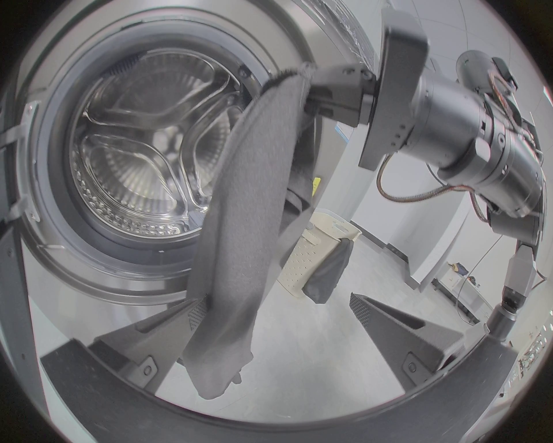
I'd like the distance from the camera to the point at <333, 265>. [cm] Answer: 51.3
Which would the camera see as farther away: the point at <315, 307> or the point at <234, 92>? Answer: point at <315, 307>
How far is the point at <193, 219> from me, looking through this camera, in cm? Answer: 41.5
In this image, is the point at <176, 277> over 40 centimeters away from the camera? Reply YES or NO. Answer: NO
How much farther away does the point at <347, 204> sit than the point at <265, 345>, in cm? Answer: 154.9
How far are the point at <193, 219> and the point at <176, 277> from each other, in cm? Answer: 24.2
